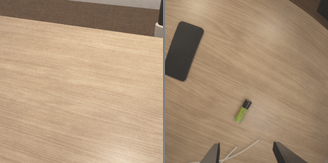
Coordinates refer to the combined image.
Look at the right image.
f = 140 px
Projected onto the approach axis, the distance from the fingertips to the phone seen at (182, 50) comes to 24 cm.
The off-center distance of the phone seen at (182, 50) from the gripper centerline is 13 cm left.
